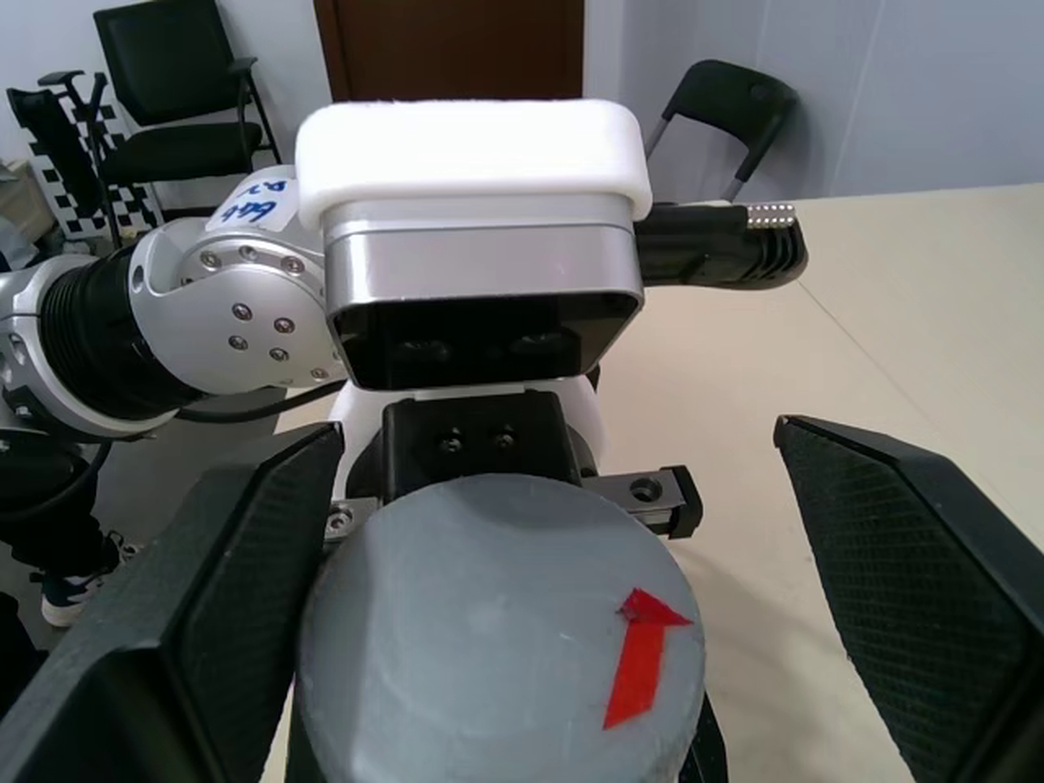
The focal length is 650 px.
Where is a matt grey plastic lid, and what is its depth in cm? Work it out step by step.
Position in the image: (465, 627)
Opposite edges: (302, 628), (700, 628)
Size in pixels = 700 − 302 = 398 px
Actual size ≈ 4.8 cm
Distance = focal length × actual size / size in pixels = 650 × 4.8 / 398 = 7.8 cm
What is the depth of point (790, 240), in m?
0.116
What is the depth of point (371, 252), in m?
0.083
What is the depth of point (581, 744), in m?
0.065
